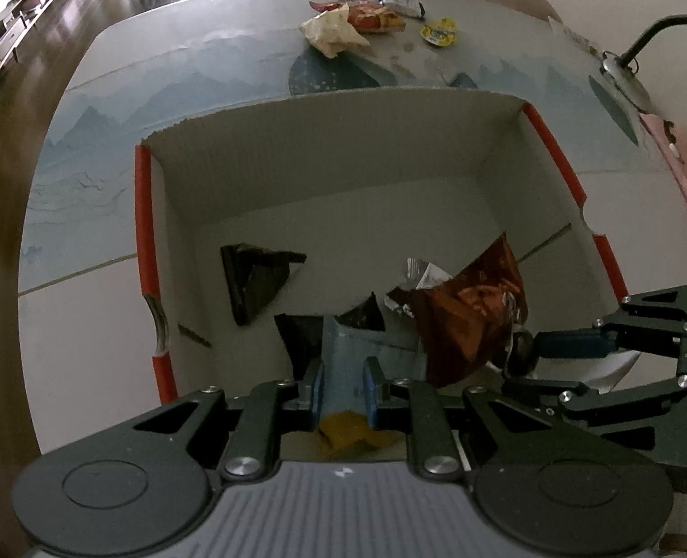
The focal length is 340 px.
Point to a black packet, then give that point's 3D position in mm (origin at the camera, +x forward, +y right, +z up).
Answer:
(301, 340), at (215, -27, -40)

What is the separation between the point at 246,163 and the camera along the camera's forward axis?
8.17 inches

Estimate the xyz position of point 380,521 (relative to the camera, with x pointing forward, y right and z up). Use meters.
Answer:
(0.046, 0.006, -0.040)

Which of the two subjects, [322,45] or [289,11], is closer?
[322,45]

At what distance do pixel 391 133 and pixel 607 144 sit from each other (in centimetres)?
44.2

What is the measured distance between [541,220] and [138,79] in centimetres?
45.6

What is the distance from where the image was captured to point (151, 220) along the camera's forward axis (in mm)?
149

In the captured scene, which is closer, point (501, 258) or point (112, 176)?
point (501, 258)

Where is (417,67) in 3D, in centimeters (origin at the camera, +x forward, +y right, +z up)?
(35.9, 9.3, 26.4)

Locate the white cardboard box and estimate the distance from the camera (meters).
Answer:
(146, 219), 0.145 meters

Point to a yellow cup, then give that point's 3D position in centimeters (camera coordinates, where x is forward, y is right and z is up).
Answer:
(437, 31), at (38.7, 13.8, 36.4)

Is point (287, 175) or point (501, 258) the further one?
point (287, 175)

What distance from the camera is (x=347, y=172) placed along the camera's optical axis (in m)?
0.254

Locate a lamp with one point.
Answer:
[626, 75]

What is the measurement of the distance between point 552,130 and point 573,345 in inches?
13.62

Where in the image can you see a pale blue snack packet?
(346, 354)

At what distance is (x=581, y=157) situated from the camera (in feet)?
1.181

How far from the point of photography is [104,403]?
7.85 inches

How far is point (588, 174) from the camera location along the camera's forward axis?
1.154 ft

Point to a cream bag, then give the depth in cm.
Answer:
(333, 33), 31.6 cm

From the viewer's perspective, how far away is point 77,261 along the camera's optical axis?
22.9 cm

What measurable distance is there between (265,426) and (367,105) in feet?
0.625

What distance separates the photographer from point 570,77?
1.462 ft
